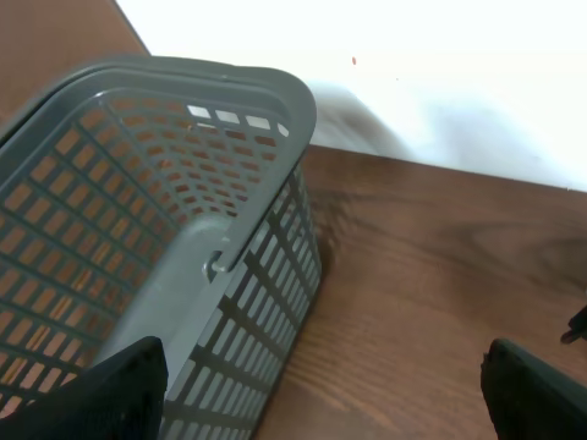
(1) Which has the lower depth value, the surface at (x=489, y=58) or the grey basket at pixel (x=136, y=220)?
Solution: the surface at (x=489, y=58)
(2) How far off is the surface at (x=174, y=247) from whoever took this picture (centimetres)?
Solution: about 57.9 centimetres
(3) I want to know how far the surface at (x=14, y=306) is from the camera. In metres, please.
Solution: about 0.399 metres
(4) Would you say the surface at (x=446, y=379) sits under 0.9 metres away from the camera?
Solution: yes
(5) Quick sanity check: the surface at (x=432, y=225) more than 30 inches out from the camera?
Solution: no
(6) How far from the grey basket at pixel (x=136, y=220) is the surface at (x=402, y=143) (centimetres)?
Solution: about 37.5 centimetres
